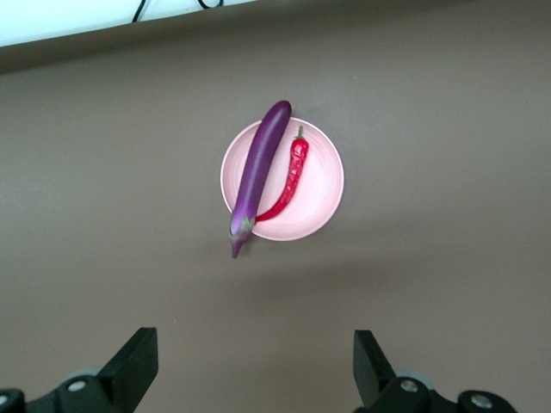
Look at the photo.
Tell me the distance from the viewpoint to the spot at <201, 265>. Report lengths in inches. Number only. 23.0
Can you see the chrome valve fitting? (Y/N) N
Point to the pink plate. <323, 185>
Could you estimate how far the chili is from the camera in inches? Number only. 21.0
Locate an eggplant with one point. <257, 172>
